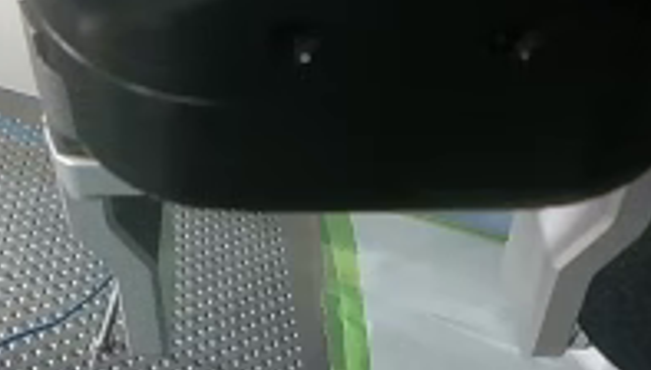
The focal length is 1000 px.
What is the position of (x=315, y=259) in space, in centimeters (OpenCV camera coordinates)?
(-1.0, 7.5, 101.6)

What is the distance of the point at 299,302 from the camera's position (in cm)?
93.6

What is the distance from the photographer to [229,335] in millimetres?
849

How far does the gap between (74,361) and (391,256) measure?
433 mm

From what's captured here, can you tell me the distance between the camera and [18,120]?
40.79 inches

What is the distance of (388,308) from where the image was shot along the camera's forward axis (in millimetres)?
994

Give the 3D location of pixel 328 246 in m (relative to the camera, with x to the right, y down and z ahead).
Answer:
(0.004, 0.064, 1.048)

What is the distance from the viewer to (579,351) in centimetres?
109.5

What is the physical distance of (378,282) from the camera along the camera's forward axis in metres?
1.029

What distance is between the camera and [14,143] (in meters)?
0.995

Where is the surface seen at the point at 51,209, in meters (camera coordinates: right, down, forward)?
(-0.253, 0.022, 0.917)

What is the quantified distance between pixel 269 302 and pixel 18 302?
0.773 feet

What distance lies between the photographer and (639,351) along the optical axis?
1082 mm

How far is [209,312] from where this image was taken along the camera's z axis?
867 mm
